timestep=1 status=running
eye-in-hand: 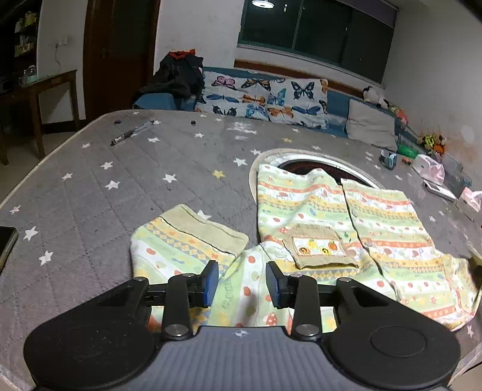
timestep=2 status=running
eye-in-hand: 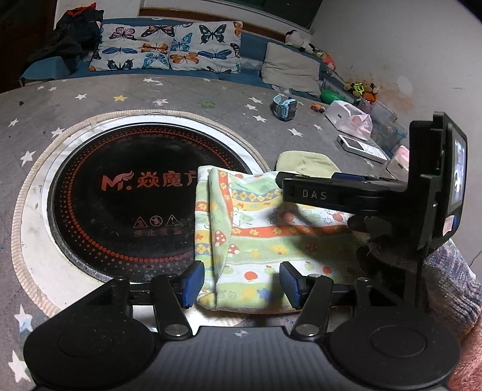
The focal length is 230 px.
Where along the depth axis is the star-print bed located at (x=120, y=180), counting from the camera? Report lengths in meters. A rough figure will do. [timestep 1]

0.30

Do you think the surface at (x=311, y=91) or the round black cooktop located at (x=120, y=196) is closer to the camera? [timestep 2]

round black cooktop located at (x=120, y=196)

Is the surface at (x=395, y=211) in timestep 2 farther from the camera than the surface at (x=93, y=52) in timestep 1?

Nope

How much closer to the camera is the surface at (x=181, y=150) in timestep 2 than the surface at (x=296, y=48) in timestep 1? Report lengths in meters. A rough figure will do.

1.93

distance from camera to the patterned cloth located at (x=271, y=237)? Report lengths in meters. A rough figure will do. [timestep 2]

0.20

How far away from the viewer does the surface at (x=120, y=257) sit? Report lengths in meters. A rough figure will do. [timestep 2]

0.16

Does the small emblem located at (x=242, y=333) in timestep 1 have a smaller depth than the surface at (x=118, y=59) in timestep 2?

Yep

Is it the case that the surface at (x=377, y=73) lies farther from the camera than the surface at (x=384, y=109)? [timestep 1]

Yep

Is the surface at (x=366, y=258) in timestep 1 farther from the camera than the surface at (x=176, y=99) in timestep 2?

Nope

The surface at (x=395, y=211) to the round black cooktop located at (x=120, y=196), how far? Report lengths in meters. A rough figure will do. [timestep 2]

0.24

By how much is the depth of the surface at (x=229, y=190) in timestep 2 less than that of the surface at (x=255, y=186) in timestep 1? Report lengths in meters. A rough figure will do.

0.12

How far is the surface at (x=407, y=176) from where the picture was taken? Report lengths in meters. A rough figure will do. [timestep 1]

0.52

